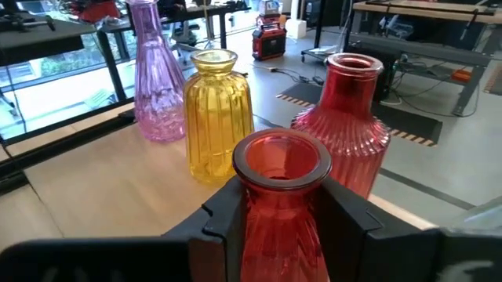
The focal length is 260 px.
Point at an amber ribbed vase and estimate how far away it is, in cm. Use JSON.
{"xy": [216, 117], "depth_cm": 19.5}
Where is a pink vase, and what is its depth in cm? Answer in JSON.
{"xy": [153, 78], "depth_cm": 26.0}
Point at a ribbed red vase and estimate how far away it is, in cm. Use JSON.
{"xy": [350, 117], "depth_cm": 13.5}
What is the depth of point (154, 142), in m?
0.290
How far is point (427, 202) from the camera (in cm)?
155.0
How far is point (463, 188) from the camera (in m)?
1.646
